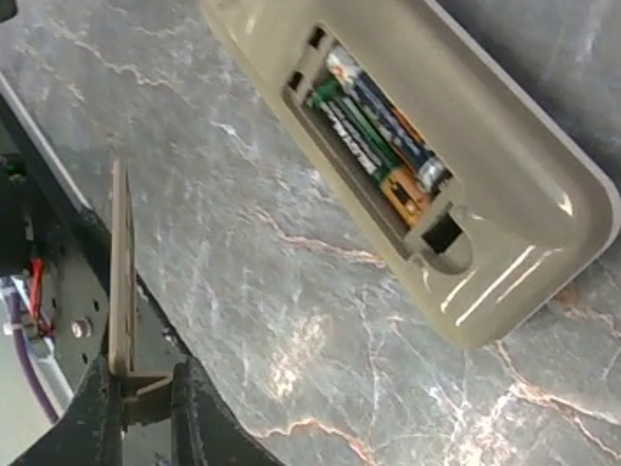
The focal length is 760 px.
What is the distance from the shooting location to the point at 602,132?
0.16 meters

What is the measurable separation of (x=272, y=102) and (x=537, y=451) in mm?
108

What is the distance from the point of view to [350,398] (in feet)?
0.77

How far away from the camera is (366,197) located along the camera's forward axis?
0.606 feet

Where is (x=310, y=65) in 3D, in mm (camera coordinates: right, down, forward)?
(-1, -40, 189)

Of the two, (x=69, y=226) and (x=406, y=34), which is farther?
(x=69, y=226)

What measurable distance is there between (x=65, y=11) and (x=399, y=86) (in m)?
0.22

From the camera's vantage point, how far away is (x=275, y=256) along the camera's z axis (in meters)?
0.25

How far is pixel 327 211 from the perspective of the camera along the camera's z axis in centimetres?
22.6

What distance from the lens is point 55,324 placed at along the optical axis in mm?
396

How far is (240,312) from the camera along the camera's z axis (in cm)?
27.1

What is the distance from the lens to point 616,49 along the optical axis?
15.8cm

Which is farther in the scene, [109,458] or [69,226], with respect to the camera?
[69,226]

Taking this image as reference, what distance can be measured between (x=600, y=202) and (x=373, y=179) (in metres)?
0.05

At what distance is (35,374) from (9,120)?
161mm

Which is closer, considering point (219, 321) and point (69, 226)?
point (219, 321)

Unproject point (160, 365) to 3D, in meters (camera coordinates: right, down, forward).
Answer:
(-0.066, 0.058, 0.325)

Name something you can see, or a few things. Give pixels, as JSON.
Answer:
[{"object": "cover", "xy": [121, 270]}]
